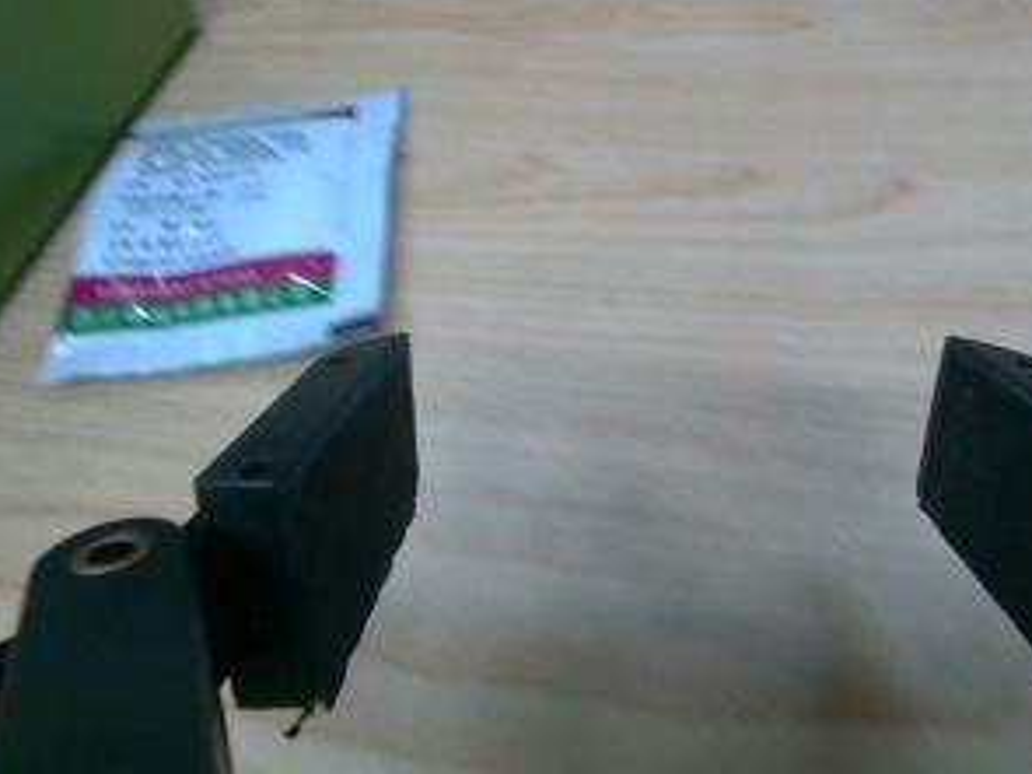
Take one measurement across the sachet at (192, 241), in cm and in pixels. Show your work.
Actual size ≈ 6.8 cm
Edge pixels: (75, 256), (391, 217)
Size in the image = √((391 - 75)² + (256 - 217)²) = 318 px
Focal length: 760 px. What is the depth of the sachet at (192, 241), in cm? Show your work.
Distance = focal length · actual size / size in the image = 760 · 6.8 / 318 = 16.3 cm
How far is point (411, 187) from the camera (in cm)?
18.1
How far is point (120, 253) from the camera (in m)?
0.164
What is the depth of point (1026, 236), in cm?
15.8
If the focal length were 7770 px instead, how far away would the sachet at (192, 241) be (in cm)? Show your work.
Distance = focal length · actual size / size in the image = 7770 · 6.8 / 318 = 166.2 cm
